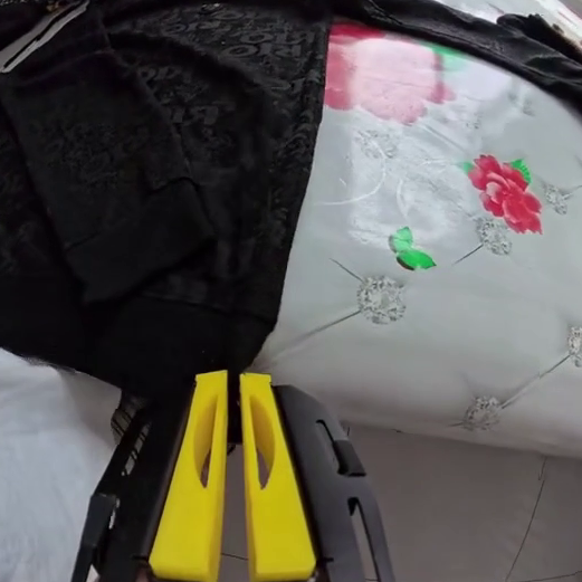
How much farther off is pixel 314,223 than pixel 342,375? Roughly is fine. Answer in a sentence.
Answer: Pixel 314,223 is farther by 4 centimeters.
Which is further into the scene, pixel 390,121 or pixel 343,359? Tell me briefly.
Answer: Pixel 390,121.
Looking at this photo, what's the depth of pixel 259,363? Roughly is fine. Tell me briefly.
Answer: Roughly 24 centimeters.
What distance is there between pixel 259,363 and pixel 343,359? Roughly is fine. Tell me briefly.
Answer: Close to 6 centimeters.
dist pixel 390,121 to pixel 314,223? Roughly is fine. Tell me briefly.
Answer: Estimated: 16 centimeters.
